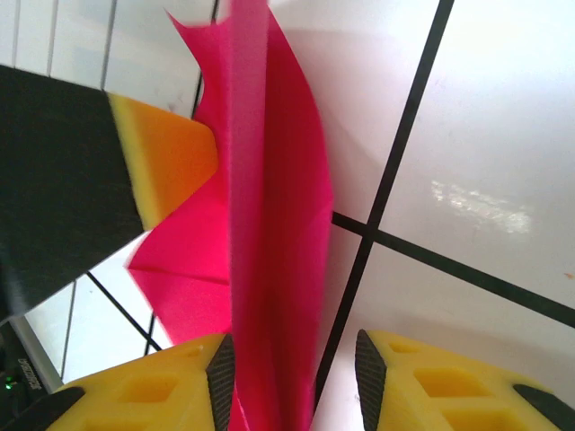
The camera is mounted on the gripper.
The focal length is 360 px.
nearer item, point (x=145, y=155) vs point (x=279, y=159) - point (x=145, y=155)
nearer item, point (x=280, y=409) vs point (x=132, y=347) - point (x=280, y=409)
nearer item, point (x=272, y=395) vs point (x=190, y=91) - point (x=272, y=395)
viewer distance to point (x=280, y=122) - 4.7 inches
